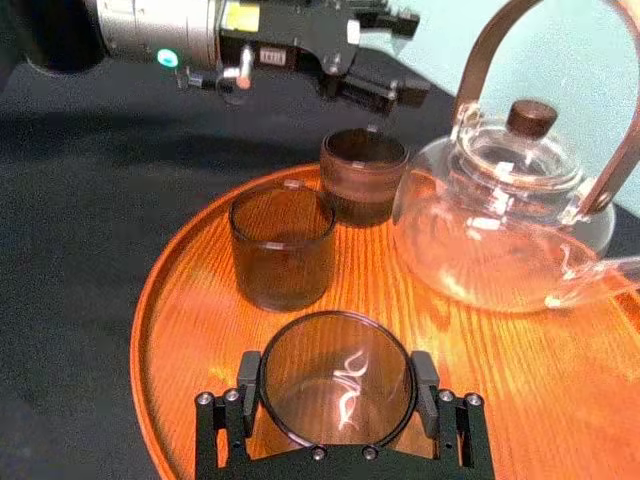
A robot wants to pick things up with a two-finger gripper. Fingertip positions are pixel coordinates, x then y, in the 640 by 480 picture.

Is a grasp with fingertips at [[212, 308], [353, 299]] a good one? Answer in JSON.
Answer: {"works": false, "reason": "slips"}

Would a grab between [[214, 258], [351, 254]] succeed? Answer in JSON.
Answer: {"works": true}

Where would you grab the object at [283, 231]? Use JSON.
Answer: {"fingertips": [[217, 247], [348, 245]]}

